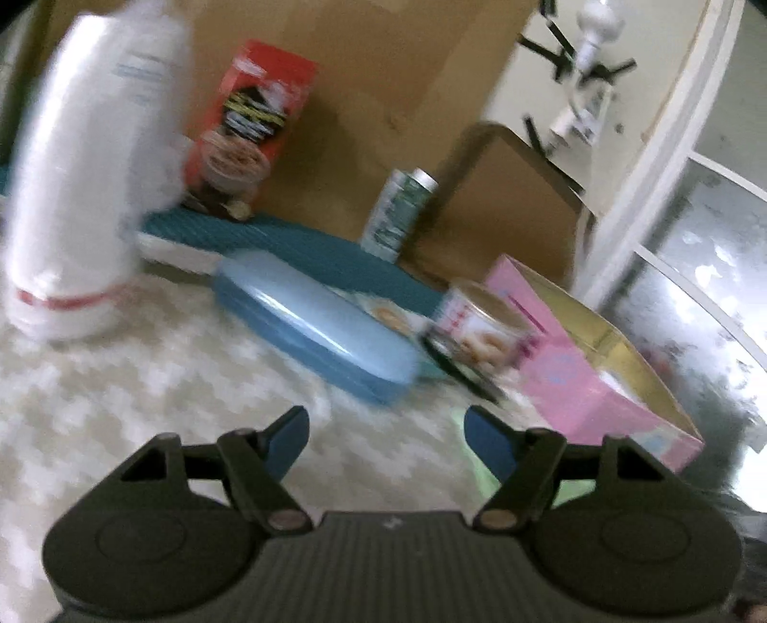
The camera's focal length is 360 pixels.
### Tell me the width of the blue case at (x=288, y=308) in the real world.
0.047 metres

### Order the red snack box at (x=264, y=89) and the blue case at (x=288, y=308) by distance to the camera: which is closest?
the blue case

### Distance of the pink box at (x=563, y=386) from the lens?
0.298 metres

